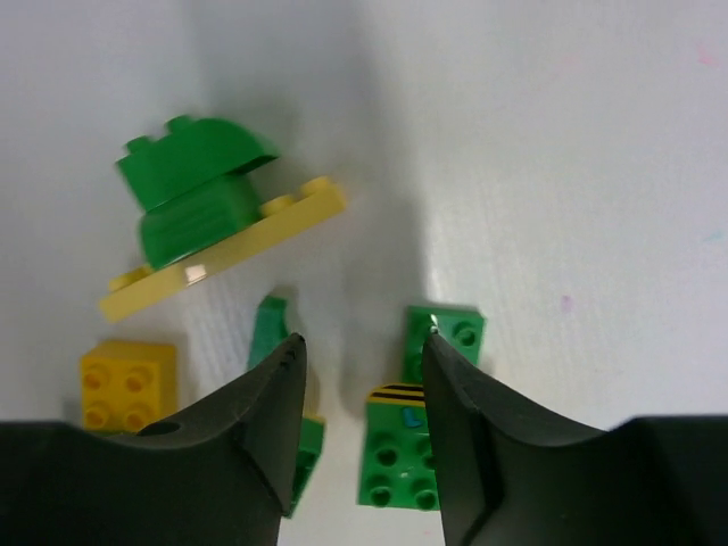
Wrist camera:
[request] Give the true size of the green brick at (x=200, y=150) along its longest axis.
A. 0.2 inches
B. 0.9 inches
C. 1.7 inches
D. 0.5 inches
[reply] C. 1.7 inches
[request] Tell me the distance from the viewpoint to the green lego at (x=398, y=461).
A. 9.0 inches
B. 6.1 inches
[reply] B. 6.1 inches
